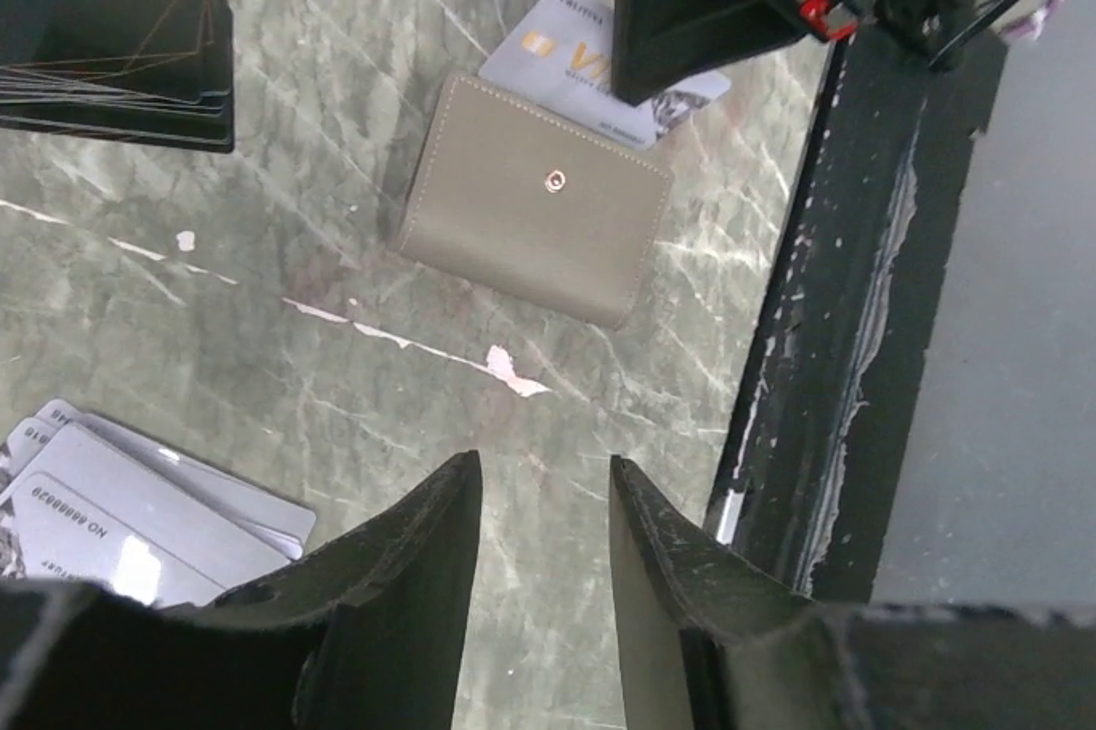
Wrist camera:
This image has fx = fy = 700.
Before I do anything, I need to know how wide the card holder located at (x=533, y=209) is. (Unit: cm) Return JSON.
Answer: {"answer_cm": 10.3}
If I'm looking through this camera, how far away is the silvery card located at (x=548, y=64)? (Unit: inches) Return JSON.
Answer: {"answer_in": 10.5}
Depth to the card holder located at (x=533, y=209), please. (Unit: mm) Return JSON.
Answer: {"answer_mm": 279}
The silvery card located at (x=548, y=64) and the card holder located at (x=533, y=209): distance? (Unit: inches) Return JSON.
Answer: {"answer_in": 2.2}
